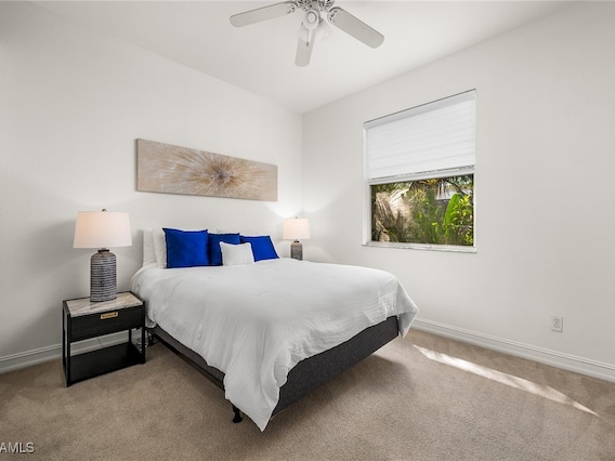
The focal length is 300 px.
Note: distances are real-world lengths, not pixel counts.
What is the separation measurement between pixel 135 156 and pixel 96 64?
84cm

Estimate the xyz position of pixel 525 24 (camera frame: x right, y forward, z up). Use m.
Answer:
(1.86, 2.53, 1.75)

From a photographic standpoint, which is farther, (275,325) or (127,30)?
(127,30)

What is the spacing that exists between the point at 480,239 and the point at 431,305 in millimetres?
843

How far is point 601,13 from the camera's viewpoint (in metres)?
2.19

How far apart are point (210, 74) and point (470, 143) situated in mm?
2921

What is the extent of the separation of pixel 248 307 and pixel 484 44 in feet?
10.3

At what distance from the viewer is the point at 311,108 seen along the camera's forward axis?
4379mm

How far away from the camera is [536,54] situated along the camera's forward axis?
8.13 ft

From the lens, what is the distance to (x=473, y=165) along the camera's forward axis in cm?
288

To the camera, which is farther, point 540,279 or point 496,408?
point 540,279

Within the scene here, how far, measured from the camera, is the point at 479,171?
9.25 ft

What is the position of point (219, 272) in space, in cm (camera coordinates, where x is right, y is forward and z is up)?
(-76, 257, -36)

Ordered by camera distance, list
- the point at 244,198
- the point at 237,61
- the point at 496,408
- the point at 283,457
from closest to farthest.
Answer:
the point at 283,457 → the point at 496,408 → the point at 237,61 → the point at 244,198

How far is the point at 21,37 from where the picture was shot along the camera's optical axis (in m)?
2.32

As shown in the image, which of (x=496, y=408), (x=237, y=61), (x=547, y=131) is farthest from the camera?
(x=237, y=61)

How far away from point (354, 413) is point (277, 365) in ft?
2.22

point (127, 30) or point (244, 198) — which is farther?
point (244, 198)

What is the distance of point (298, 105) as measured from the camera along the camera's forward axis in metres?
4.27

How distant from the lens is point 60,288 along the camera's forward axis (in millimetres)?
2483

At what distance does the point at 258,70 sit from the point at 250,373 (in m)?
3.15

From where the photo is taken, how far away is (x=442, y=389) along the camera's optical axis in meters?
2.02

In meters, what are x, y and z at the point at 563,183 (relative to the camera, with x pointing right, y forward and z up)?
(2.02, 2.35, 0.37)
